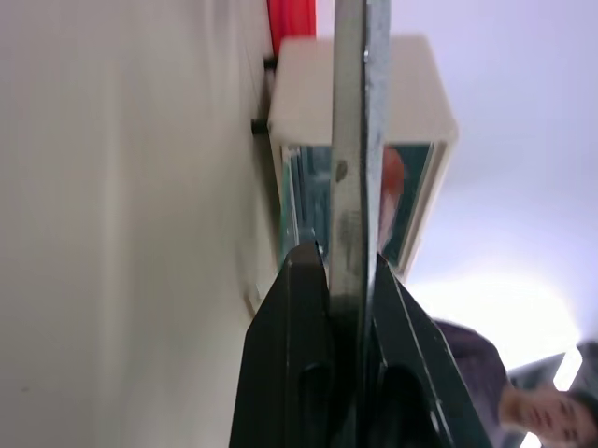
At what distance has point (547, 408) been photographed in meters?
0.896

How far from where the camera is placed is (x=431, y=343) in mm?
62

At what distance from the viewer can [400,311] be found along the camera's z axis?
0.219ft

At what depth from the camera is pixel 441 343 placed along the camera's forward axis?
63 millimetres

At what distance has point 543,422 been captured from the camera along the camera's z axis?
35.12 inches

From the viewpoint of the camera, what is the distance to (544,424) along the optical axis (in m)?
0.891

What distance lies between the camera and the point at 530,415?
0.901m

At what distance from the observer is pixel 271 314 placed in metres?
0.066

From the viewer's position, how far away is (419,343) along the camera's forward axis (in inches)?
2.42
